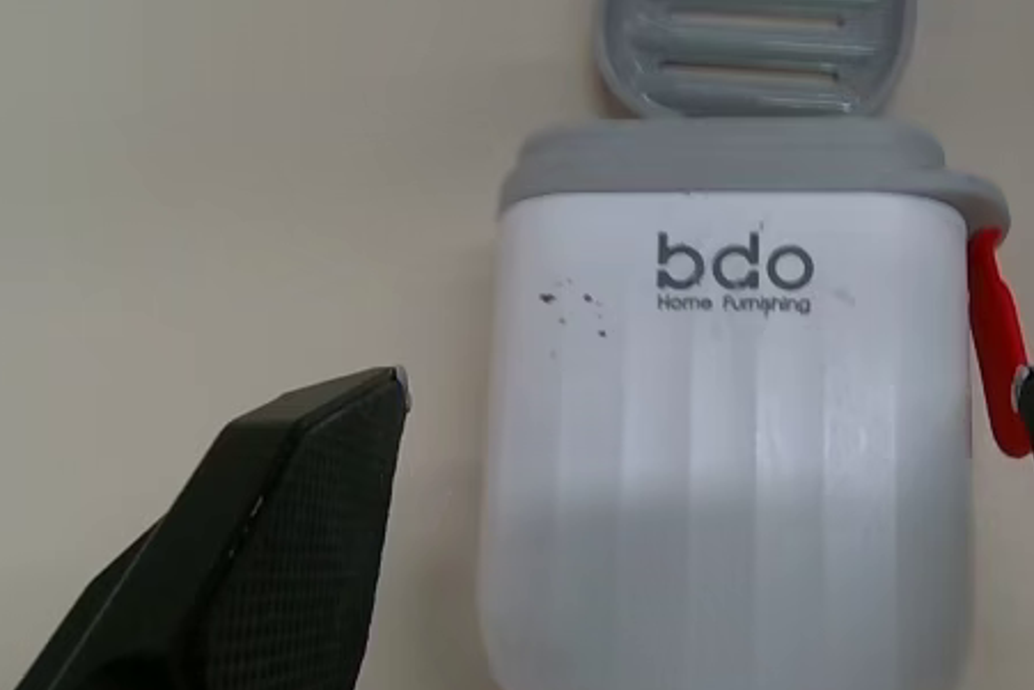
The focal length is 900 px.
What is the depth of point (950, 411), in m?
0.102
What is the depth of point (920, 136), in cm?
10.9
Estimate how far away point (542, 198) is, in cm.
11.1
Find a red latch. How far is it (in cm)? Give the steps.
Position in the image: (993, 308)
Edge pixels: (979, 234), (1021, 457)
Size in pixels = sqrt((1021 - 979)**2 + (457 - 234)**2) = 227 px
True size ~ 2.9 cm
Distance from the camera = focal length * true size / size in pixels = 900 * 2.9 / 227 = 11.5 cm
